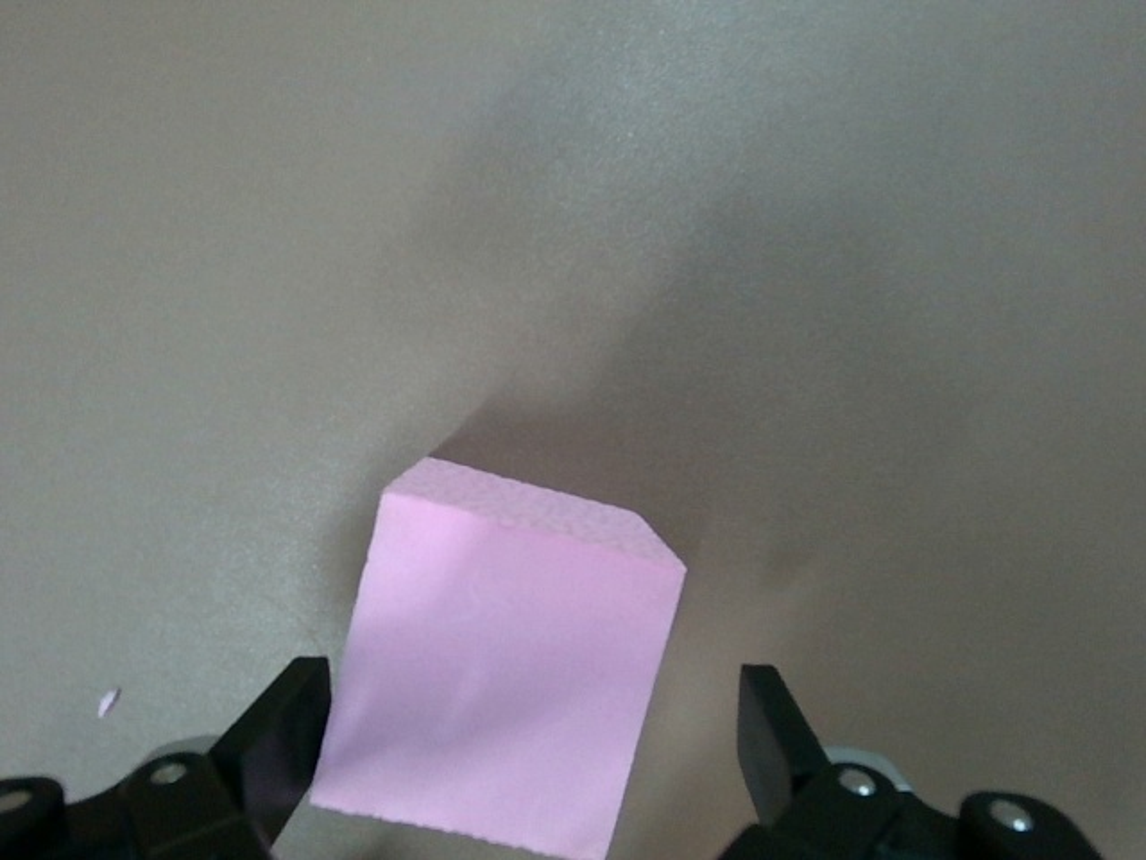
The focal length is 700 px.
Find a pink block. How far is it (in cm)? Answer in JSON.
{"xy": [514, 608], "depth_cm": 13.0}
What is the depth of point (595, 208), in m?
0.187
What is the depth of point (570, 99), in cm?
18.4
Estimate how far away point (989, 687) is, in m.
0.206
